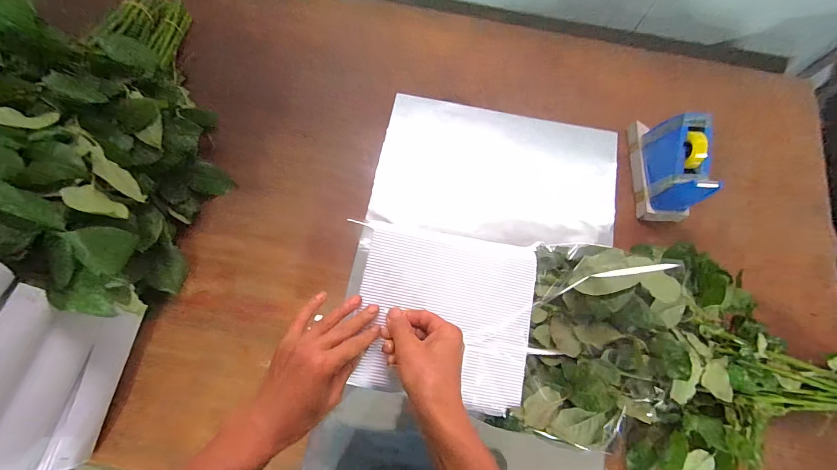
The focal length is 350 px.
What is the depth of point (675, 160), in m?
0.55
